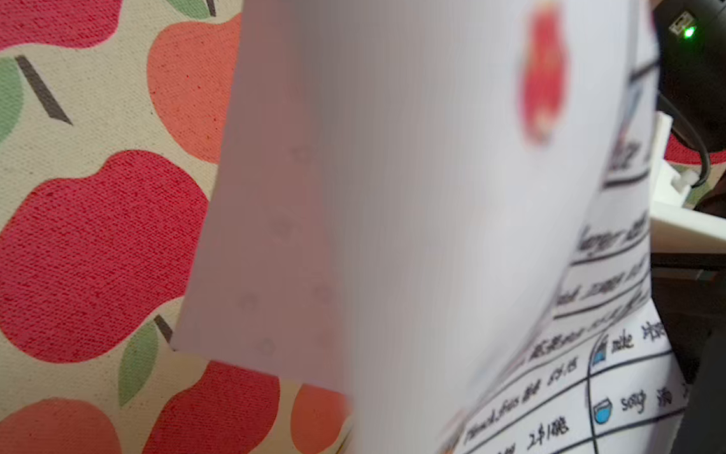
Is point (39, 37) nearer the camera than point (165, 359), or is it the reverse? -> Point (39, 37)
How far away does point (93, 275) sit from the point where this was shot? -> 13.9 inches
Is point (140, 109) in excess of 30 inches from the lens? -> No
